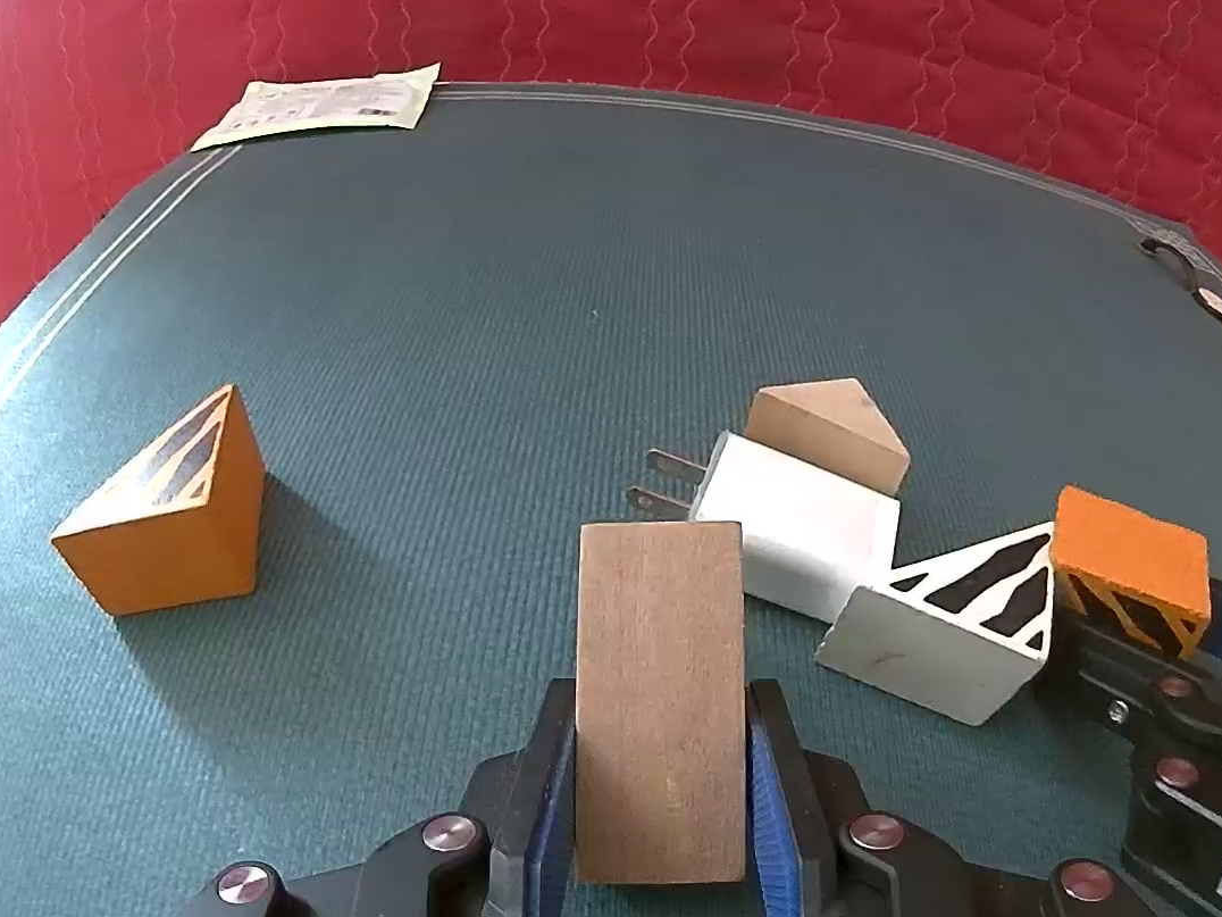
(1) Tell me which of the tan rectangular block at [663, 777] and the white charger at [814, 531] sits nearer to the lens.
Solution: the tan rectangular block
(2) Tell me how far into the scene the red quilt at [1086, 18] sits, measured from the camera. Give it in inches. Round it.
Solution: 14 inches
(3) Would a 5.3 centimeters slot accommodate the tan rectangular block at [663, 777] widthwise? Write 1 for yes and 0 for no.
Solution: 1
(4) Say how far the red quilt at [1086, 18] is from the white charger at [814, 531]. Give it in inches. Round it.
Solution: 21 inches
